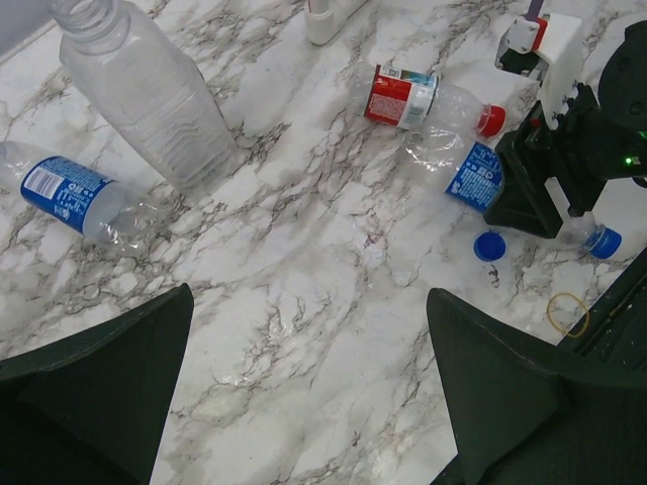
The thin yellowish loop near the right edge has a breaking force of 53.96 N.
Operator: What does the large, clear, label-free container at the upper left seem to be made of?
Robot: Clear plastic
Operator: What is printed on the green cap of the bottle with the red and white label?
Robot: That bottle's cap is red, not green, and no print can be made out on it.
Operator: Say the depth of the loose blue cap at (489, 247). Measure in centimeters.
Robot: ~41.6 cm
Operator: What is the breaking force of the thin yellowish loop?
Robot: 53.96 N
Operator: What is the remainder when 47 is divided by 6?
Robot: 5
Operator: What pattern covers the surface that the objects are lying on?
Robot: It has a marble pattern, with grey and brownish veins on a white background.
